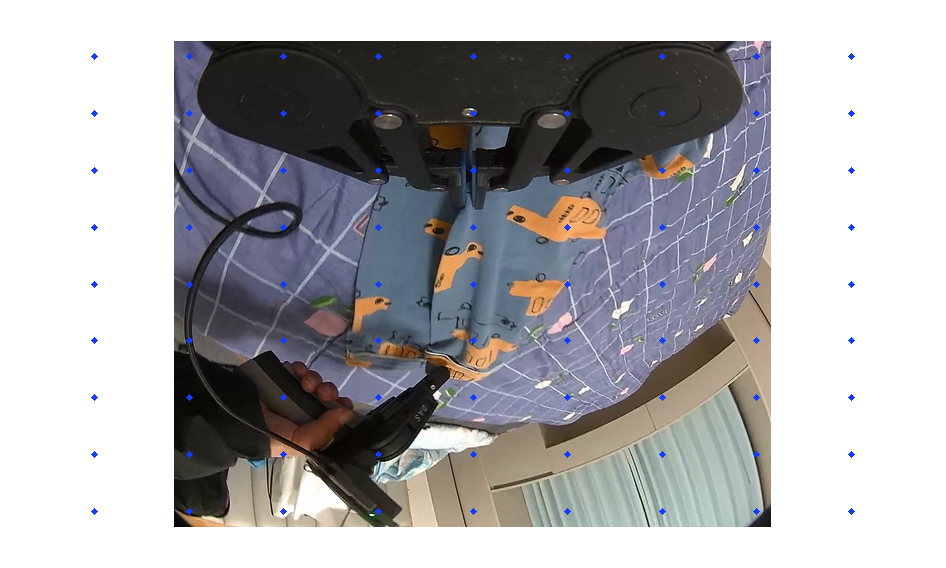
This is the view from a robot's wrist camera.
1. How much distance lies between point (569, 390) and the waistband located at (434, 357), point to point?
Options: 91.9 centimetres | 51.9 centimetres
51.9 centimetres
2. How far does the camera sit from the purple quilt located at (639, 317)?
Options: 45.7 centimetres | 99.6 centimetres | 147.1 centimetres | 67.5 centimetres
45.7 centimetres
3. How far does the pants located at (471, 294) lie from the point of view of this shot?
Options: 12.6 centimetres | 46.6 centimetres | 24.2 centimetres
24.2 centimetres
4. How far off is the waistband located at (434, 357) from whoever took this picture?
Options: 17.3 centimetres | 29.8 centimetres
29.8 centimetres
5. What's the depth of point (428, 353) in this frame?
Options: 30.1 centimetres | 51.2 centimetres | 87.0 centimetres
30.1 centimetres
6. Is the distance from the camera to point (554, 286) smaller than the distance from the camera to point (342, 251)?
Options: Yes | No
No
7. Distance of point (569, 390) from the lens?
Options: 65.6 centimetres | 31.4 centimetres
65.6 centimetres
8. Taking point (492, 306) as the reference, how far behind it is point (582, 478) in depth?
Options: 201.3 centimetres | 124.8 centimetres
124.8 centimetres
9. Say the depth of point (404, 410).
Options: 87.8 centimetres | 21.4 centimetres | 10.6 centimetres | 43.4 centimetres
21.4 centimetres
